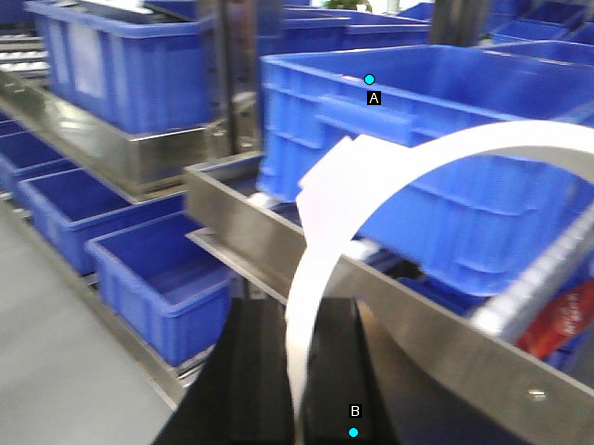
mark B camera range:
0.072m
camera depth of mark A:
0.673m
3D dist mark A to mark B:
0.649m
